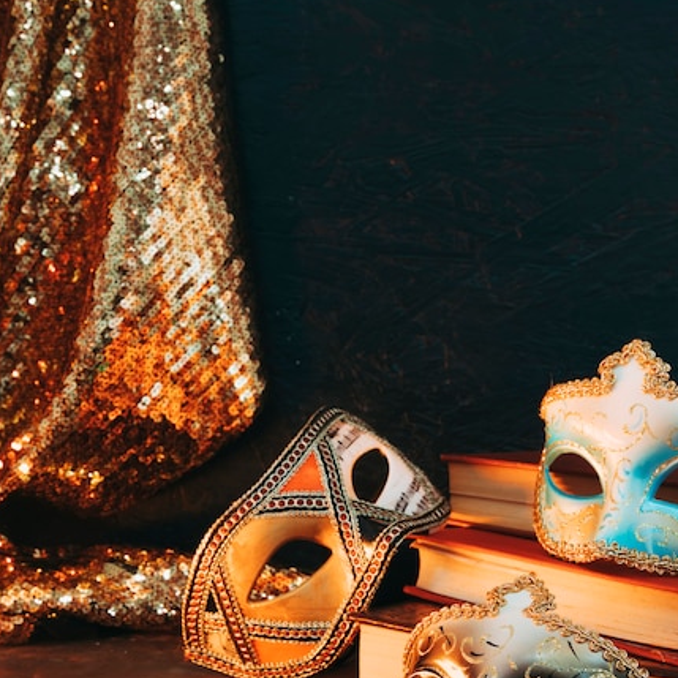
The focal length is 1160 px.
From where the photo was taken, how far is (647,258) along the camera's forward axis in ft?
4.02

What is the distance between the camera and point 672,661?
2.38 ft

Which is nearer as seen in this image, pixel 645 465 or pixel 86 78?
pixel 645 465

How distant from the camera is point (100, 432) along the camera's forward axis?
1.26 meters

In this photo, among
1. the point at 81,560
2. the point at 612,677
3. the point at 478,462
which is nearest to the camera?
the point at 612,677

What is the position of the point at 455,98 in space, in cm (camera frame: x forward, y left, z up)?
(128, -13, 26)

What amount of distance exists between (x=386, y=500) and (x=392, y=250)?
325mm

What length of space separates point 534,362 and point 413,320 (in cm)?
14

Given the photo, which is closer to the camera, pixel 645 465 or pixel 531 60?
pixel 645 465

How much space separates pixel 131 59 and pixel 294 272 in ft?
0.94

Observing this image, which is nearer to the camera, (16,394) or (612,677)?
(612,677)

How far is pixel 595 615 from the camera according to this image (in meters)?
0.79

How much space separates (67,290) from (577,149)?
575 millimetres

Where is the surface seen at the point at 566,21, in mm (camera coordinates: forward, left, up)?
(1256, -245, 342)

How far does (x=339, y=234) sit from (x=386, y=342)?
0.13 m

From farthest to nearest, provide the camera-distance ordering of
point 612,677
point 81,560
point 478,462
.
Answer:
point 81,560, point 478,462, point 612,677

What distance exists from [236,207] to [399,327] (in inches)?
8.7

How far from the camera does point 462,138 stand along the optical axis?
1.27 meters

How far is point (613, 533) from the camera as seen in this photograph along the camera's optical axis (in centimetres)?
78

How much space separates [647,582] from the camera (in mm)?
753

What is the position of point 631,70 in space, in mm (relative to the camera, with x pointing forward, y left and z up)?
(1239, -312, 287)

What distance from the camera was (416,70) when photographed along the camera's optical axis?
129 cm

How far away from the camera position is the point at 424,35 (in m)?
1.29
